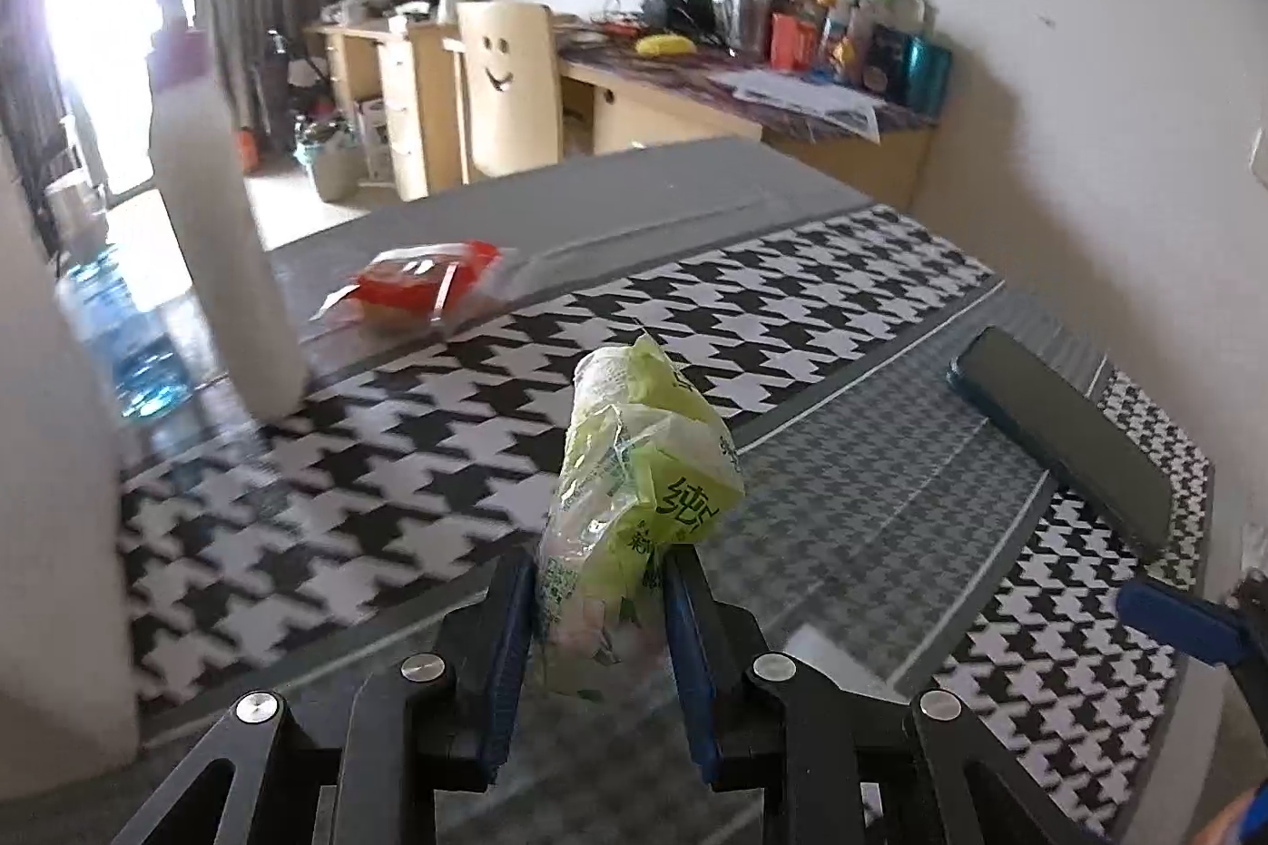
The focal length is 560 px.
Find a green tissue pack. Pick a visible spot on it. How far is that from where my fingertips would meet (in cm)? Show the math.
Where the fingertips would meet: pixel (595, 563), depth: about 13.1 cm
Green tissue pack: pixel (636, 476), depth: about 11.2 cm
Ahead = object depth - fingertip depth = 11.2 - 13.1 = -1.9 cm
Right of the fingertips: about 0.8 cm
Down from the fingertips: about -2.3 cm
Distance = sqrt(ahead^2 + right^2 + down^2) = sqrt((-1.9)^2 + 0.8^2 + (-2.3)^2) = 3.1 cm
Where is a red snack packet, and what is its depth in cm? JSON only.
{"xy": [420, 281], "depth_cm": 25.1}
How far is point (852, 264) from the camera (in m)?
0.331
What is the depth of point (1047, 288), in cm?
77.9
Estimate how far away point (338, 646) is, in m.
0.153
